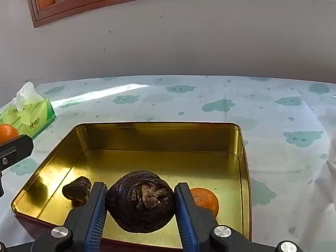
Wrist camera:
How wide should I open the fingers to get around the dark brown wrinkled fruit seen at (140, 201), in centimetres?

approx. 3.3 centimetres

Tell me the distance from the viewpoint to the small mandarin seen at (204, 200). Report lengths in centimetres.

approx. 20.2 centimetres

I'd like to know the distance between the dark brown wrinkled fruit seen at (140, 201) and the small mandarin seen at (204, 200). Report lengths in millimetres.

approx. 118 millimetres

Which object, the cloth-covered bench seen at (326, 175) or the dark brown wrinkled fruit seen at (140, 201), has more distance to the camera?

the cloth-covered bench

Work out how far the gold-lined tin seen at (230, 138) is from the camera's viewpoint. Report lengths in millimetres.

approx. 277 millimetres

